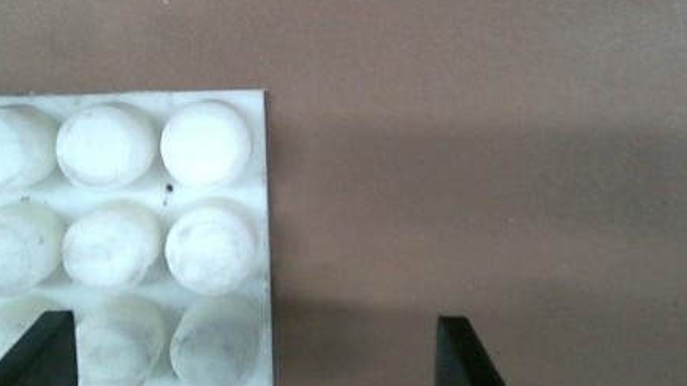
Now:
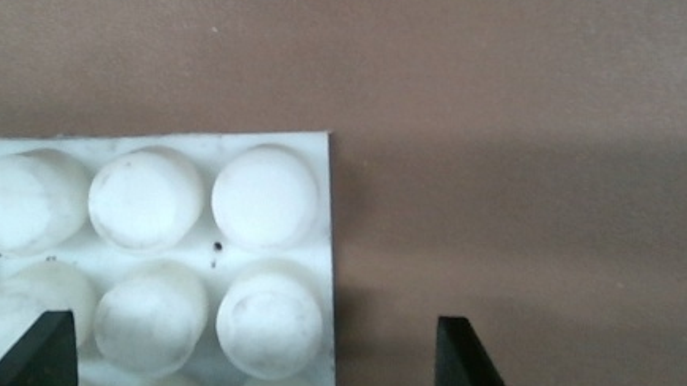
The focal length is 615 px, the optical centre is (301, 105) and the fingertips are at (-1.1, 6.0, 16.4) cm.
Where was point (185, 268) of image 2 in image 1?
[141, 205]
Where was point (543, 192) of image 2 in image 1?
[448, 144]
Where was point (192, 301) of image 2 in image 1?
[145, 231]
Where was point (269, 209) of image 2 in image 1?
[210, 153]
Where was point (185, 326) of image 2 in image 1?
[139, 251]
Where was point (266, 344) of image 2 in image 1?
[207, 264]
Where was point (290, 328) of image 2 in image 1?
[226, 251]
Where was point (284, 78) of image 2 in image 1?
[226, 44]
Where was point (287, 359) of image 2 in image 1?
[224, 278]
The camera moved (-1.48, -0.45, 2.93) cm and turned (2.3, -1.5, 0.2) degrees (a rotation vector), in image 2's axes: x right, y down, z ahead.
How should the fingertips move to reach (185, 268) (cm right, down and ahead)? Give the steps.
In image 1: (141, 205)
Lens distortion: small
Without the rotation = (141, 205) rotated by (-2.3, 1.5, -0.2) degrees = (157, 230)
Disparity in y = 230 - 268 = -38 px
Pixels from centre = 230 - 105 = 125 px
Depth = (focal length × move down - pixels from centre × move ahead) / disparity = (615 × (-0.45) - 125 × 2.93) / (-38) = (-276.75 - 366.25) / (-38) = -643 / (-38) = 16.9 cm
Right of the camera = (x - centre x) × depth / focal length = (185 - 301) × 16.9 / 615 = -3.2 cm
Down from the camera = (y - centre y) × depth / focal length = (268 - 105) × 16.9 / 615 = 4.5 cm
Offset = (right, down, depth) - fingertips = (-3.2, 4.5, 16.9) - (-1.1, 6.0, 16.4) = (-2.1, -1.5, 0.5) cm
Is that point where the fingertips would close? maybe
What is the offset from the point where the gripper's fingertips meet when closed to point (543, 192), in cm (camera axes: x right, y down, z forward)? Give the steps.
In image 1: (448, 144)
Lens distortion: small
Without the rotation = (448, 144) rotated by (-2.3, 1.5, -0.2) degrees = (466, 169)
Disparity in x = 466 - 543 = -77 px
Pixels from centre = 466 - 301 = 165 px
Depth = (focal length × move right - pixels from centre × move ahead) / disparity = (615 × (-1.48) - 165 × 2.93) / (-77) = (-910.2 - 483.45) / (-77) = -1393.65 / (-77) = 18.1 cm
Right of the camera = (x - centre x) × depth / focal length = (543 - 301) × 18.1 / 615 = 7.1 cm
Down from the camera = (y - centre y) × depth / focal length = (192 - 105) × 18.1 / 615 = 2.6 cm
Offset = (right, down, depth) - fingertips = (7.1, 2.6, 18.1) - (-1.1, 6.0, 16.4) = (8.2, -3.4, 1.7) cm
Is that point where the fingertips would close? no
